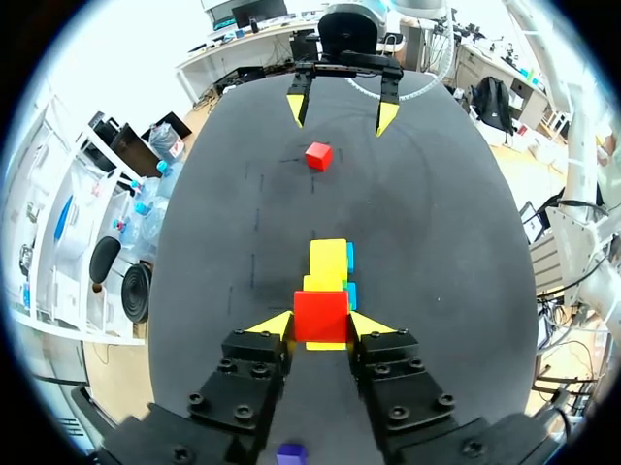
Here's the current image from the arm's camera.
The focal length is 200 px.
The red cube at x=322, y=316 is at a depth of 0.12m.
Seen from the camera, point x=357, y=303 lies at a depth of 0.23m.
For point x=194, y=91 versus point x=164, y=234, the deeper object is point x=194, y=91.
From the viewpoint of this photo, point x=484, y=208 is 0.26m away.
